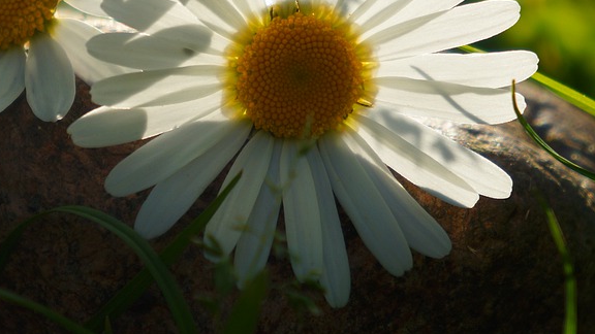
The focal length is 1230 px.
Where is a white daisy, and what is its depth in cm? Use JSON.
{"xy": [304, 76], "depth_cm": 14.5}
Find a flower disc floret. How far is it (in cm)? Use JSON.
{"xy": [299, 73], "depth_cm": 14.6}
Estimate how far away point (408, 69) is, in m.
0.15
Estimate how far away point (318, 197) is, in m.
0.14
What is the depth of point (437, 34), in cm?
14.6
